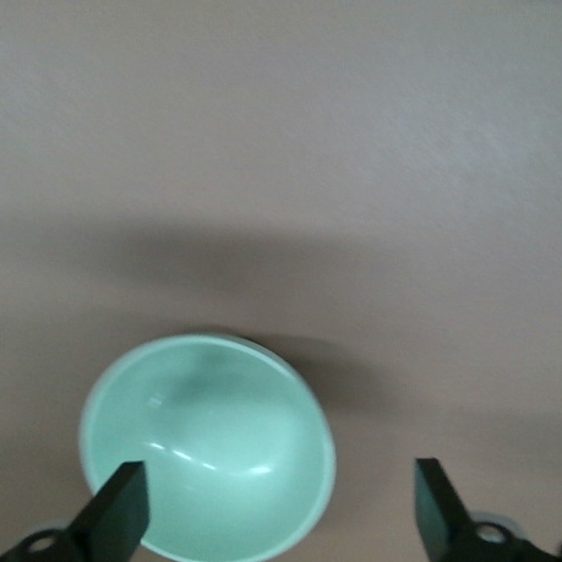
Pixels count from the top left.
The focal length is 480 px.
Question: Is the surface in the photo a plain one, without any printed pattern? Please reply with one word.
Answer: Yes

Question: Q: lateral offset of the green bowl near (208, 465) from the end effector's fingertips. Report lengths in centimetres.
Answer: Left 5.4 cm

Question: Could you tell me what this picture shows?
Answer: A shiny mint-green bowl rests on a plain greyish-beige surface, with dark gripper fingers reaching in from the bottom corners.

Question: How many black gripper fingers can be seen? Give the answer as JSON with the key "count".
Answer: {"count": 2}

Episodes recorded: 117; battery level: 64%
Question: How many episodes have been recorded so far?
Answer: 117 episodes

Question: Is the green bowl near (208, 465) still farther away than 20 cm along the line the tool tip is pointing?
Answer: No

